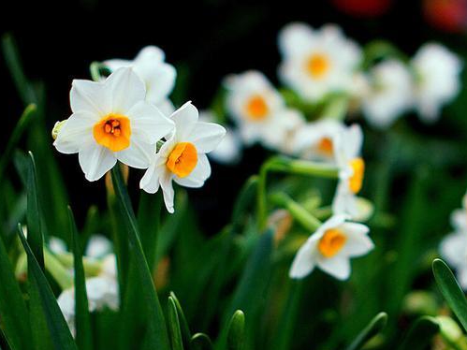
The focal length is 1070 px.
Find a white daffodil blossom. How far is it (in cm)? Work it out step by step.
Position in the image: (111, 123)
Edges: (62, 153), (146, 102)
Size in the image = √((146 - 62)² + (153 - 102)²) = 98 px
True size ≈ 3.3 cm
Distance = focal length × true size / size in the image = 1070 × 3.3 / 98 = 36.0 cm
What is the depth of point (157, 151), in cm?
36.8
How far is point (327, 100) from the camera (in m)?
0.581
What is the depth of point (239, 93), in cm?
56.5
